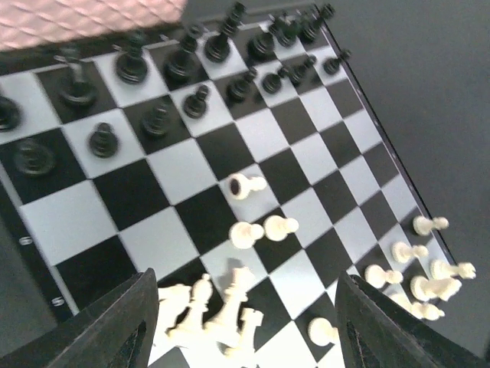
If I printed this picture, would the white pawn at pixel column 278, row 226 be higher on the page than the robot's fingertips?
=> Yes.
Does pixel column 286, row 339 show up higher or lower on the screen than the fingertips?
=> In the shot, pixel column 286, row 339 appears lower than the fingertips.
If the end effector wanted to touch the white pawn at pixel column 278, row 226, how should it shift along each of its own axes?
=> Shift 1.8 centimetres right, 3.2 centimetres down and 8.6 centimetres forward.
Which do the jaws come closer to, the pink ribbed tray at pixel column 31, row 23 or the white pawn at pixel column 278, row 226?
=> The nearer one: the white pawn.
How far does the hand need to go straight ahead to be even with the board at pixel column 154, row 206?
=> 7.1 centimetres along the approach axis.
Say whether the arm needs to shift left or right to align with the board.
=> Confirmed: left.
